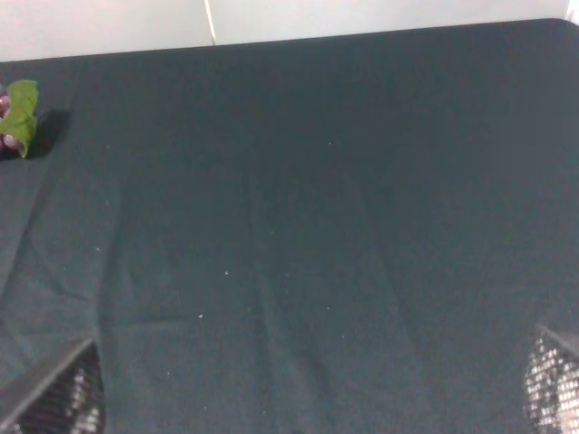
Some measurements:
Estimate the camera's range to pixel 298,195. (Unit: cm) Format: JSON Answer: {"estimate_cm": 49.5}
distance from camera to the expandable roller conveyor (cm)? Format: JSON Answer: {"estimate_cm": null}
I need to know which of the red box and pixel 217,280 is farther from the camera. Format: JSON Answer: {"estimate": null}
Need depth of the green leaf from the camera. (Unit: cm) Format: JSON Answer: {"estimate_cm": 54.1}
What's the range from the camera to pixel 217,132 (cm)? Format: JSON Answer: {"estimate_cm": 56.1}
